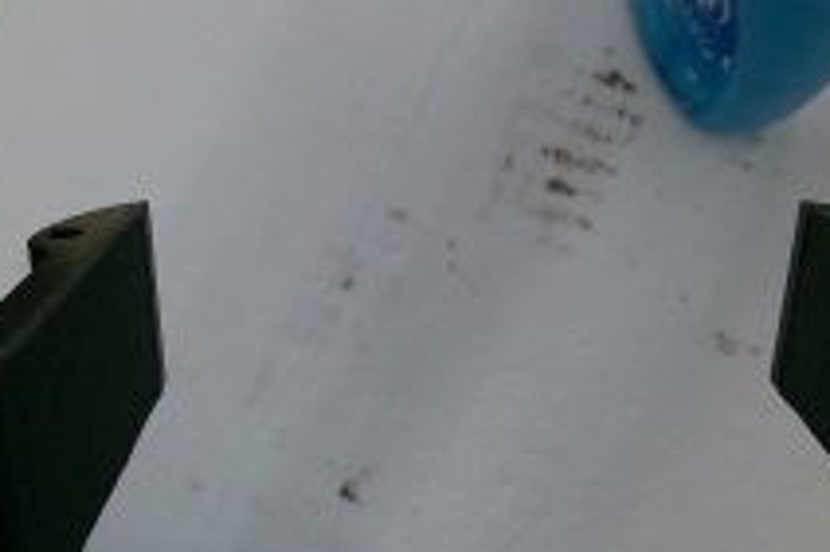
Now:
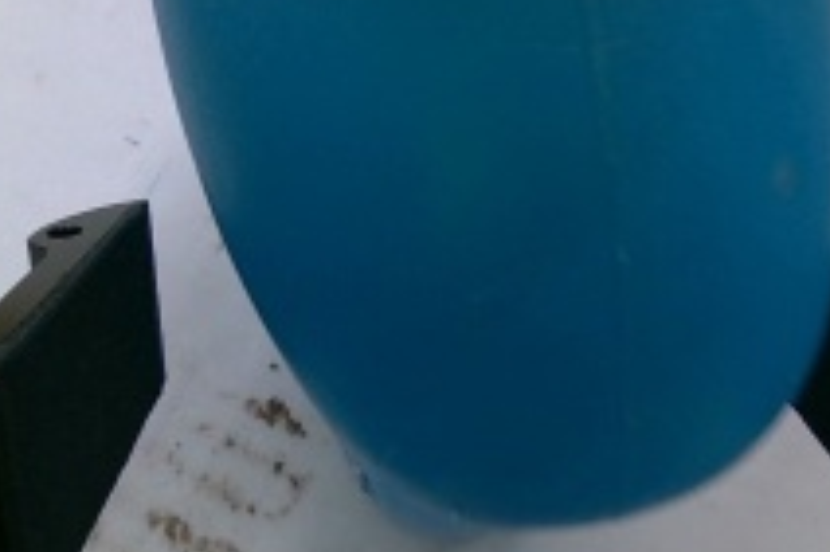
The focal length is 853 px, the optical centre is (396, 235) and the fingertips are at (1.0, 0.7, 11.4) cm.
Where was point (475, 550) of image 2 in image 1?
[762, 148]
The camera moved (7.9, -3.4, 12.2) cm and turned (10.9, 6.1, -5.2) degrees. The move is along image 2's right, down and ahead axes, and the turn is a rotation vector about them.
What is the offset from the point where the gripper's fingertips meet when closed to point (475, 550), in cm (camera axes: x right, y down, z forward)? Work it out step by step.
Same point in image 1: (762, 148)
Lens distortion: small
Corrected for the turn = (762, 148) rotated by (-10.9, -6.1, 5.2) degrees = (658, 339)
Shift in y = 339 - 550 = -211 px
Pixels from centre = 339 - 235 = 104 px
Depth = (focal length * move down - pixels from centre * move ahead) / shift = (853 * (-3.4) - 104 * 12.2) / (-211) = (-2900.2 - 1268.8) / (-211) = -4169 / (-211) = 19.8 cm
Right of the camera = (x - centre x) * depth / focal length = (475 - 396) * 19.8 / 853 = 1.8 cm
Down from the camera = (y - centre y) * depth / focal length = (550 - 235) * 19.8 / 853 = 7.3 cm
Offset = (right, down, depth) - fingertips = (1.8, 7.3, 19.8) - (1.0, 0.7, 11.4) = (0.8, 6.6, 8.4) cm
Between the fingers? no
